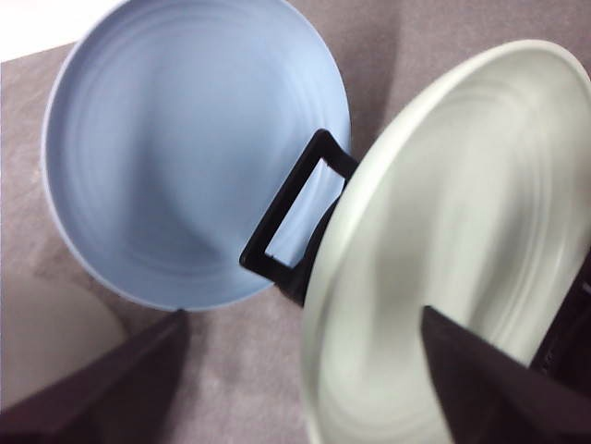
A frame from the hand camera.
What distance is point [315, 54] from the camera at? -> The depth is 27.2 cm.
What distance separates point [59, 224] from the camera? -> Around 21.5 cm.
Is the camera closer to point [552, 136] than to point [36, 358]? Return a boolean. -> true
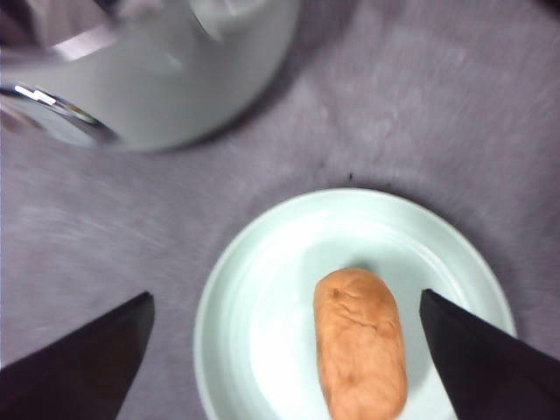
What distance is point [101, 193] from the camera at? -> The depth is 34.0 cm.
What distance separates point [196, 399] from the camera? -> Around 28.7 cm.
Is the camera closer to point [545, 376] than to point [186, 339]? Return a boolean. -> true
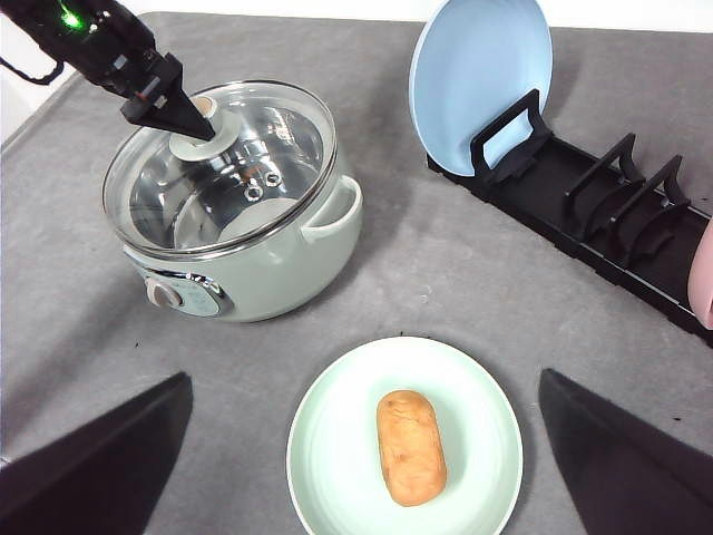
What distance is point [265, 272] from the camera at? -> The depth is 46.5 cm.
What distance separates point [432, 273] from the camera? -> Around 54.5 cm.
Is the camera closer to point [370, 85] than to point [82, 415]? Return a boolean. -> false
